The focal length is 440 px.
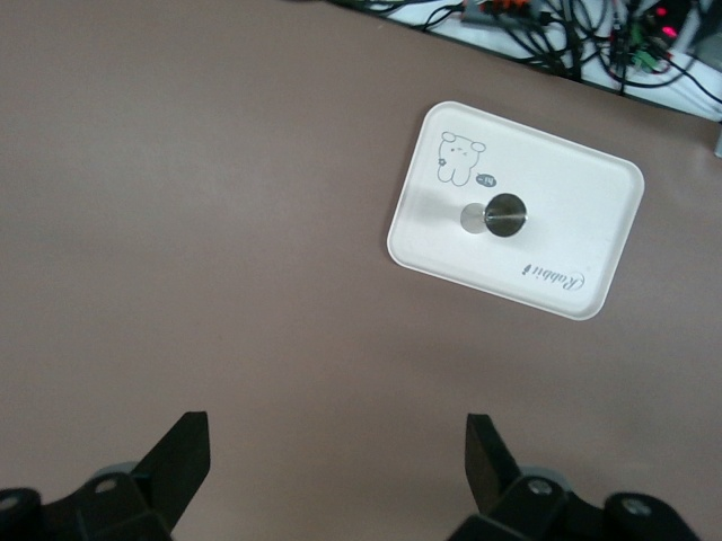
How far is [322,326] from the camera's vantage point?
588 millimetres

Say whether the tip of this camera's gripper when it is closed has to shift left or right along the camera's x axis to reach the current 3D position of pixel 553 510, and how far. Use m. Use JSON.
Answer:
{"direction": "right", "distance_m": 0.052}

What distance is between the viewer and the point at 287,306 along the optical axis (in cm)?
58.4

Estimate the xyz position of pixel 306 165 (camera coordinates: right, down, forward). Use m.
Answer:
(-0.075, -0.143, 0.566)

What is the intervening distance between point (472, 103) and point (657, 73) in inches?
9.76

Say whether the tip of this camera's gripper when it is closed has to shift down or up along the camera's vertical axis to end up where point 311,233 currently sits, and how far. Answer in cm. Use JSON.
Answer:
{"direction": "up", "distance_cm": 11.7}

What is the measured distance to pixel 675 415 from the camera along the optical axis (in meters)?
0.622

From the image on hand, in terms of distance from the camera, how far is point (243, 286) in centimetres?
57.9

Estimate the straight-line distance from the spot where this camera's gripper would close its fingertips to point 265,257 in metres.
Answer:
0.437

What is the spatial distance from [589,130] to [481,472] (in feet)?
1.894

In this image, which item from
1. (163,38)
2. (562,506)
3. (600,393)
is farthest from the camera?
(600,393)

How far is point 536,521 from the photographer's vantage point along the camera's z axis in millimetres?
92

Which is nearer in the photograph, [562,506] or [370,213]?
[562,506]

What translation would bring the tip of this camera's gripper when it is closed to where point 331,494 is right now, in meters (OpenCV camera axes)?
(-0.037, 0.247, 0.449)

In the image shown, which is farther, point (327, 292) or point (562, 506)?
point (327, 292)

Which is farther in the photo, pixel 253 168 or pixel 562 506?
pixel 253 168

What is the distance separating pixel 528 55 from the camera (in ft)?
1.845

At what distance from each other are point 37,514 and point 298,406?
0.514 m

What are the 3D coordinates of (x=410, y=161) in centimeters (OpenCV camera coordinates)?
(5.9, -14.8, 57.1)

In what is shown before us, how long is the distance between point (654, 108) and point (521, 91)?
0.182m

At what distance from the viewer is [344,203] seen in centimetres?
57.3

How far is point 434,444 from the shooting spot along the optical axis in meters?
0.612

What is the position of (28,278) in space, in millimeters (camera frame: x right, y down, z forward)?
(-439, 5, 566)

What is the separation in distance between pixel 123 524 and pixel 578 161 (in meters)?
0.628

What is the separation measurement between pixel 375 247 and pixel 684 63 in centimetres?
47.0

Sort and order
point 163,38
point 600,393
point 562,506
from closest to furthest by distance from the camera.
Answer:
point 562,506
point 163,38
point 600,393

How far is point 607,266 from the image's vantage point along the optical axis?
0.595 m
